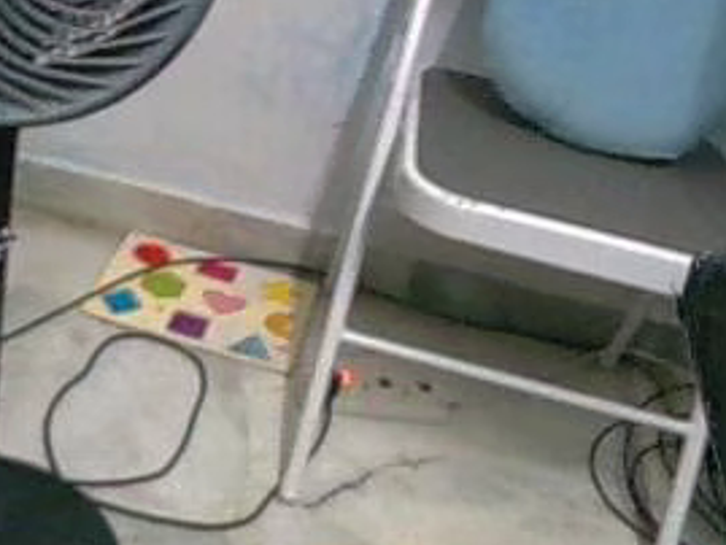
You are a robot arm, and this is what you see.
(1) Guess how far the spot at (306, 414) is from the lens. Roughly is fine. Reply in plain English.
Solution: 114 cm from the camera.
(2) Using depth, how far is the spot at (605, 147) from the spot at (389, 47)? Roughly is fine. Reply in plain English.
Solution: I'd say 33 cm.
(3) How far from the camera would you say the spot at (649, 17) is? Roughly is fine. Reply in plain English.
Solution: 110 cm from the camera.
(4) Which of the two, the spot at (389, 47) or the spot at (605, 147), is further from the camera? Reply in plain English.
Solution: The farther one is the spot at (389, 47).
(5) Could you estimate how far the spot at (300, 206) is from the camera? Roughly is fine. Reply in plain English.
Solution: 143 cm from the camera.
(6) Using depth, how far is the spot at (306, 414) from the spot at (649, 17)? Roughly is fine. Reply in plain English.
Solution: They're about 53 cm apart.
